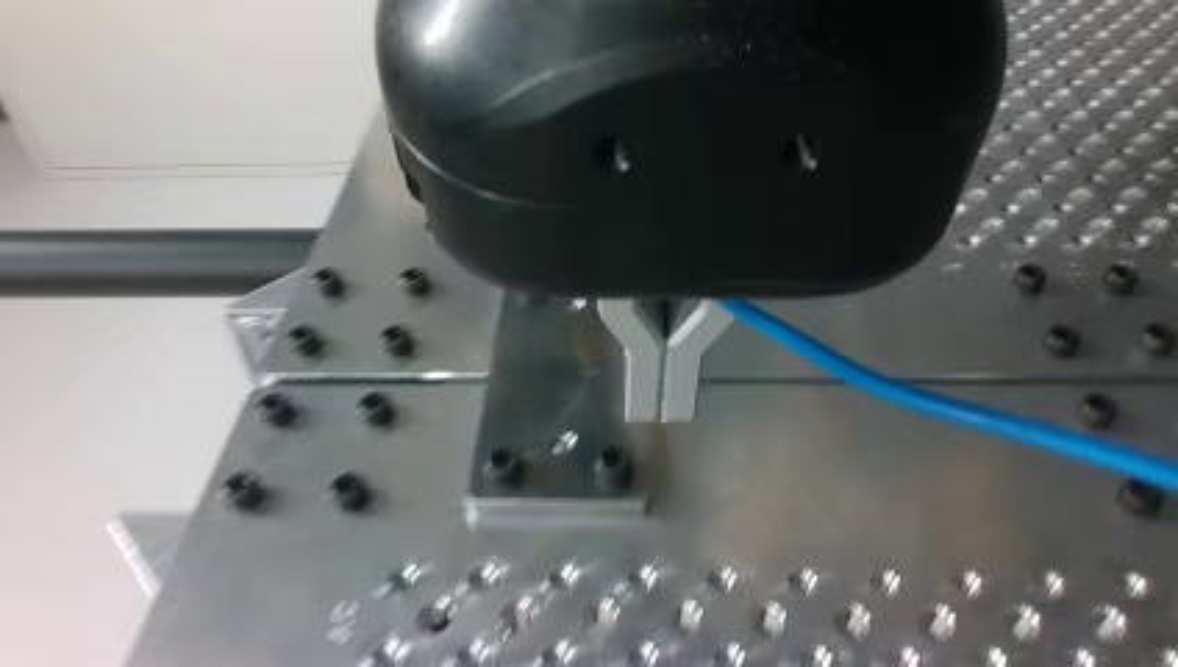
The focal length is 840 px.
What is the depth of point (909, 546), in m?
0.217
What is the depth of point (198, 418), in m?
1.175
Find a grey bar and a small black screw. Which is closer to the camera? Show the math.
Grey bar: at (120, 262), depth ≈ 36.6 cm
Small black screw: at (1140, 496), depth ≈ 22.4 cm
Compare the depths: 22.4 < 36.6
Answer: small black screw
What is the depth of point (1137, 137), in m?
0.356
